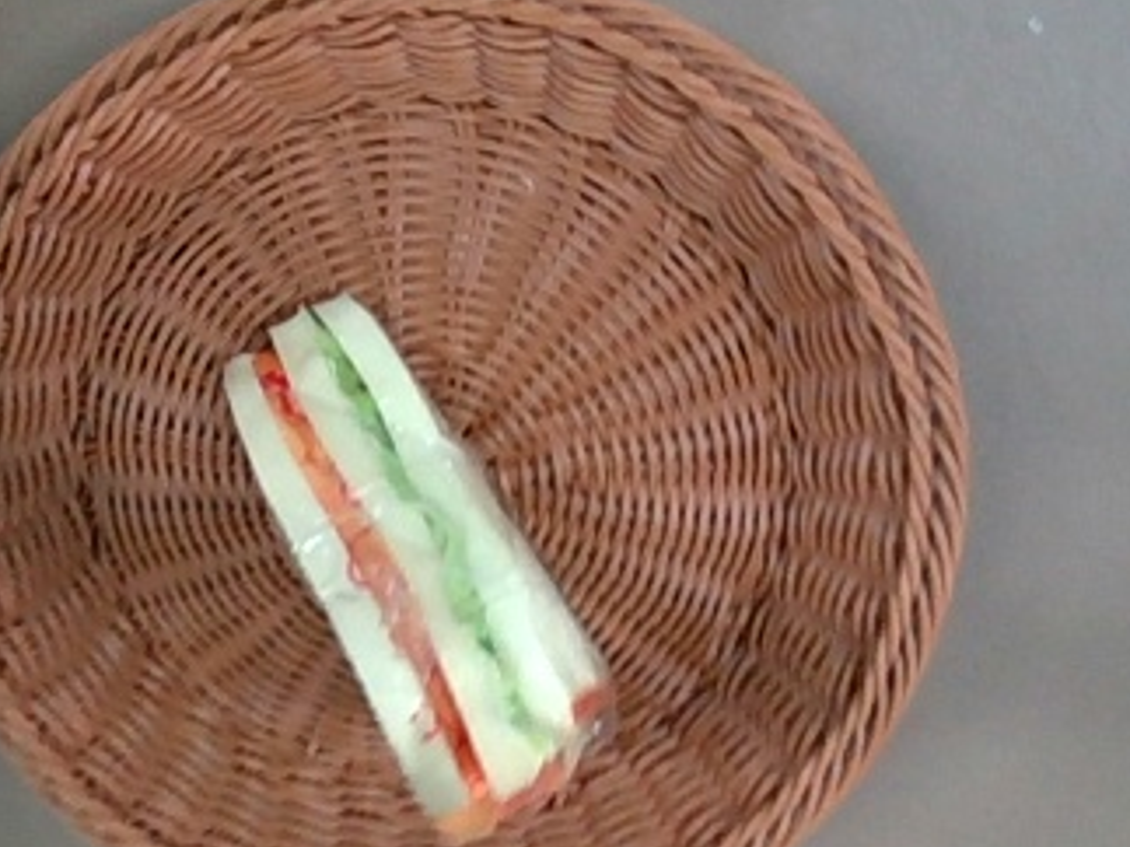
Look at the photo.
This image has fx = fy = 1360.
### Reading the photo right to left like a line of Arabic text, do you come to the basket near (774, 246) before or after the photo's centre?
Before.

### Standing equally far from each, which of the sandwich or the basket near (774, 246) would call for the longer focal length to fill the shot?
The sandwich.

### In standard image coordinates, is the x value of the basket near (774, 246) greater than half the image width?
Yes.

### Suppose the length of the sandwich minus the length of the basket near (774, 246) came out below zero. Must something have gone wrong?
No.

